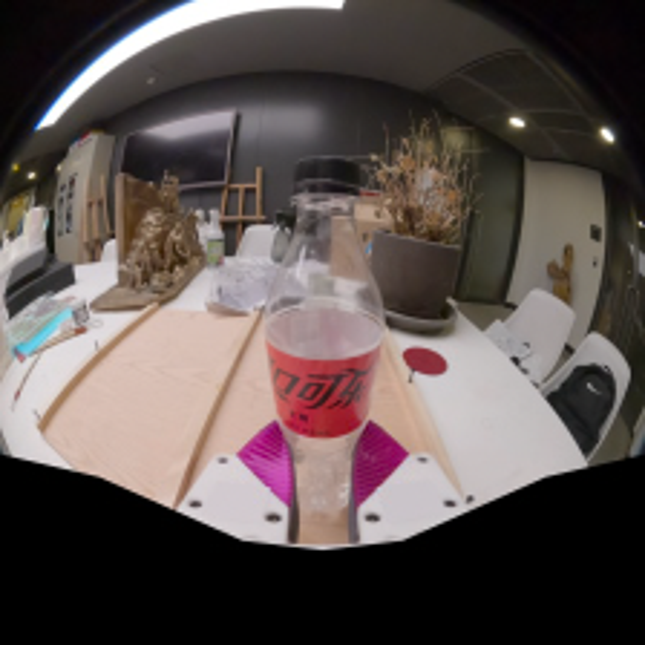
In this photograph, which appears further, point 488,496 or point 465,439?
point 465,439

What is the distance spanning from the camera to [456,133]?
7.181ft

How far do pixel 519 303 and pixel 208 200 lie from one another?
473.4 centimetres

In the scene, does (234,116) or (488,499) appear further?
(234,116)

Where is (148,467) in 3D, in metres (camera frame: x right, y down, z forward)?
(-0.188, 0.157, 0.180)

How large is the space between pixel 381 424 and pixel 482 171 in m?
3.689

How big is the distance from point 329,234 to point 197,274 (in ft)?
2.832

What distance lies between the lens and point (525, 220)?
2.698 m

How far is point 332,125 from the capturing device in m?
1.989

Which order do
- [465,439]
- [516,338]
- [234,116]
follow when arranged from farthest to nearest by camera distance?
[234,116] > [516,338] > [465,439]

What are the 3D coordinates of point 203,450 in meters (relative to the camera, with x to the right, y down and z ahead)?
(-0.132, 0.141, 0.224)

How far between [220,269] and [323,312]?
839 millimetres

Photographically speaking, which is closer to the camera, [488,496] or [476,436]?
[488,496]

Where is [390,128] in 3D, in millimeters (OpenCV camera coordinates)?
(715, -2087, 2039)

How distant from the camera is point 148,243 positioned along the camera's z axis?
0.564 meters

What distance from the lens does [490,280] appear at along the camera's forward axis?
10.286 ft

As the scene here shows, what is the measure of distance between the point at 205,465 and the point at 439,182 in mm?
739

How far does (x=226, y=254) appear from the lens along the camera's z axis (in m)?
2.452

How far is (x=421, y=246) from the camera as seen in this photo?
0.470m

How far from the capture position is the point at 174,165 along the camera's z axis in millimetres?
1897

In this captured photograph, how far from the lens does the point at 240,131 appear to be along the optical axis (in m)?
1.904

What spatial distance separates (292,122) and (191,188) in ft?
4.118

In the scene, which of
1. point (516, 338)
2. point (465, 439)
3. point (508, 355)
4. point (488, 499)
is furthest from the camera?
point (516, 338)
